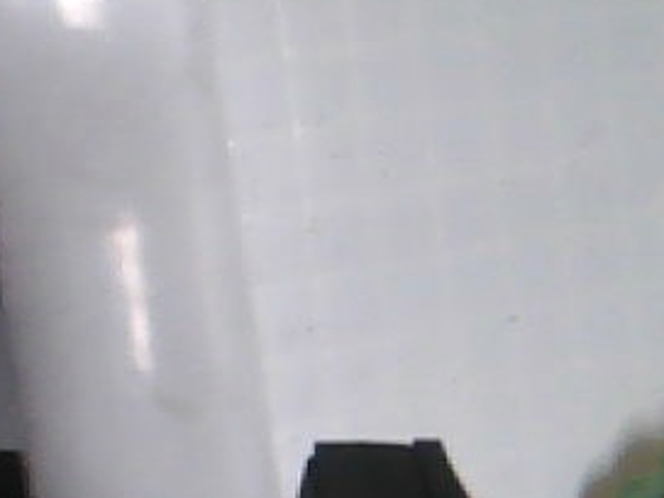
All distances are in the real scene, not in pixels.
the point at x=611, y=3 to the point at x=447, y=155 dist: 2.4 in
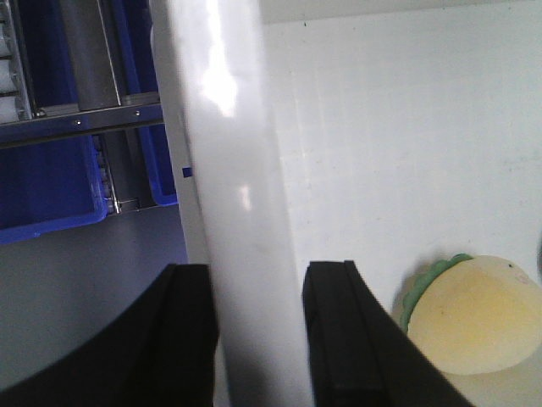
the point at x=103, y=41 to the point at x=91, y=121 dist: 2.9 in
